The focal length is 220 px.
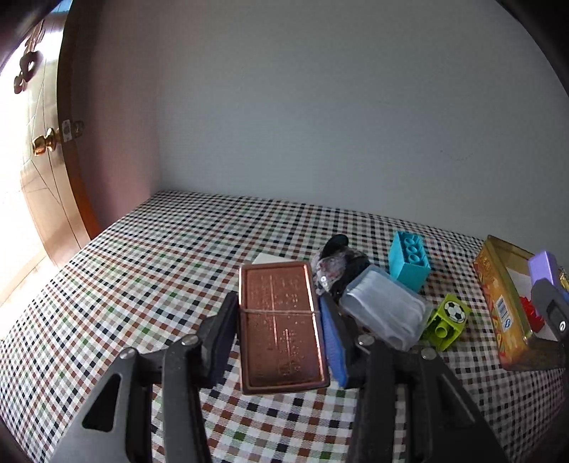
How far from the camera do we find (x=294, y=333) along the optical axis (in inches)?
3.81

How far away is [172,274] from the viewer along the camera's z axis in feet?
0.770

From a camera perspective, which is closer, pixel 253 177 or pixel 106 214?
pixel 253 177

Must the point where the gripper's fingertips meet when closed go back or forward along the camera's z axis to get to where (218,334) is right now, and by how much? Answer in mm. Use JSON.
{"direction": "back", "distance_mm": 51}

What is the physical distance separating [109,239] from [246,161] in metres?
0.285

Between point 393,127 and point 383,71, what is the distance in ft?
0.319

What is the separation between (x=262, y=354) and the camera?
91 mm

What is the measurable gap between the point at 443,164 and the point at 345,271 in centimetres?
28.8

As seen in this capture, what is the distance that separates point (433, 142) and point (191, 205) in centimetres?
45.0

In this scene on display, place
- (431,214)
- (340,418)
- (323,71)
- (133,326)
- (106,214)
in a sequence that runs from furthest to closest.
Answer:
(106,214), (431,214), (323,71), (133,326), (340,418)

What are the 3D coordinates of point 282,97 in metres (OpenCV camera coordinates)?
(0.007, -0.238, 0.299)

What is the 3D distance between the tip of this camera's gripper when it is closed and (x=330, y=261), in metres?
0.092

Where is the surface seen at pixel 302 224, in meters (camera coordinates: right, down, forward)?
(0.036, -0.028, 0.330)

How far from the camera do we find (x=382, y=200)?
0.350 metres

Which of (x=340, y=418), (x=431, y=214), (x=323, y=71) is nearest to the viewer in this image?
(x=340, y=418)

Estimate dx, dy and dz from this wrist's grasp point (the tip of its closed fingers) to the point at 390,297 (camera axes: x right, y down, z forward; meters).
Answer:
(0.106, 0.016, 0.051)

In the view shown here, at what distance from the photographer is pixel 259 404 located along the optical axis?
12.5 cm

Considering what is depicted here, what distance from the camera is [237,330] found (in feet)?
0.335

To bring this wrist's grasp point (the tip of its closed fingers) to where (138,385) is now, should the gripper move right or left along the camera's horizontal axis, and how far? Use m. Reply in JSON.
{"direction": "left", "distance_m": 0.048}

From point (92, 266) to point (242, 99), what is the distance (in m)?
0.364

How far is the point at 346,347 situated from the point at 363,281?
0.447 feet

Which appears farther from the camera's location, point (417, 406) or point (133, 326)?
point (133, 326)

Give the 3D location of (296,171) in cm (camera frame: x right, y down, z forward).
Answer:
(3.1, -12.5, 36.7)

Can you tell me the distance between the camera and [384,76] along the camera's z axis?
0.766 ft

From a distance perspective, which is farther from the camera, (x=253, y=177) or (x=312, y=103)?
(x=253, y=177)

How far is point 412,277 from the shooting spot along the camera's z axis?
7.53 inches

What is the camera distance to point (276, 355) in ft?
0.298
